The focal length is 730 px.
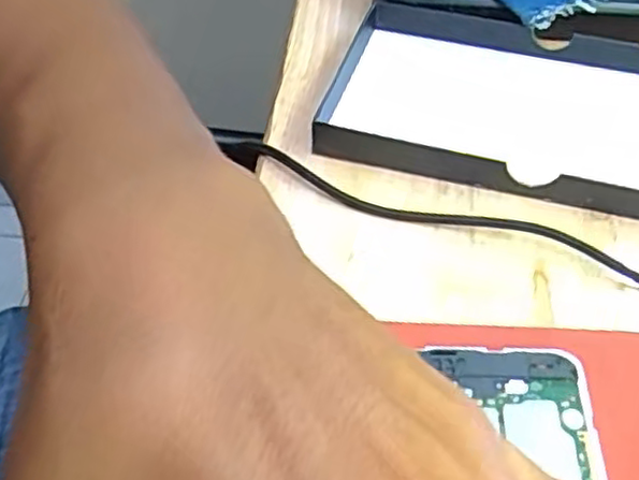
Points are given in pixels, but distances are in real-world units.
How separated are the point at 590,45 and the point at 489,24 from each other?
49mm

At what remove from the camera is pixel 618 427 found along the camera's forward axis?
0.217 meters

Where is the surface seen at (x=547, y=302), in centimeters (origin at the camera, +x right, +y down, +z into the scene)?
(8.4, 2.3, 26.4)

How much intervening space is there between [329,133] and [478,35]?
0.102m

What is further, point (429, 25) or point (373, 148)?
point (429, 25)

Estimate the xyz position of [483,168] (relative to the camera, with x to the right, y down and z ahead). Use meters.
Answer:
(0.065, -0.028, 0.284)

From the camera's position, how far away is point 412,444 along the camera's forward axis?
0.404 ft

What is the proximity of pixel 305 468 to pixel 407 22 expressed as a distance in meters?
0.282

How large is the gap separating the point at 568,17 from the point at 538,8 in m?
0.025

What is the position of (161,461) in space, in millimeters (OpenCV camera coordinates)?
(-25, 35, 118)

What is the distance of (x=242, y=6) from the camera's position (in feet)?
3.708

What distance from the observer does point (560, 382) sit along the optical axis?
0.695ft

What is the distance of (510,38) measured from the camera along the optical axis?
346mm

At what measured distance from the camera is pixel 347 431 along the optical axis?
122 mm

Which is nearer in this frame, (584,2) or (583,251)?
(583,251)

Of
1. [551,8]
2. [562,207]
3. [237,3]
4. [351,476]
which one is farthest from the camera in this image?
[237,3]

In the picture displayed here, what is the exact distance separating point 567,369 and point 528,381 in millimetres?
13

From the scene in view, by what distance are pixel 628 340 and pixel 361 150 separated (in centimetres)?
12.9

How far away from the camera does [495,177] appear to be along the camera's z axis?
0.286 m

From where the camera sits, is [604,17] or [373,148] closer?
[373,148]

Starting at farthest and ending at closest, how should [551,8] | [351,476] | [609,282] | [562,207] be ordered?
[551,8]
[562,207]
[609,282]
[351,476]

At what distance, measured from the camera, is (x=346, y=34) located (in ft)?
1.238

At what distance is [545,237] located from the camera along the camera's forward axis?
264 mm
